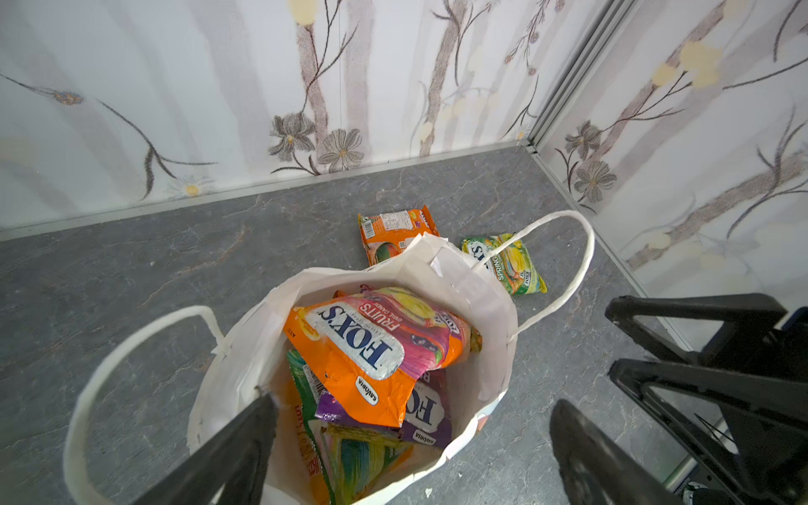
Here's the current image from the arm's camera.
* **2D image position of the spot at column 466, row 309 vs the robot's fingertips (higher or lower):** higher
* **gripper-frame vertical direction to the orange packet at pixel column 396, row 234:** down
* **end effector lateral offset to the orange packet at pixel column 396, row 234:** 26mm to the left
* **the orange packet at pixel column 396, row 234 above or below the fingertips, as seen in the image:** above
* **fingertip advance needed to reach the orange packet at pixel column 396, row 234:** 426mm
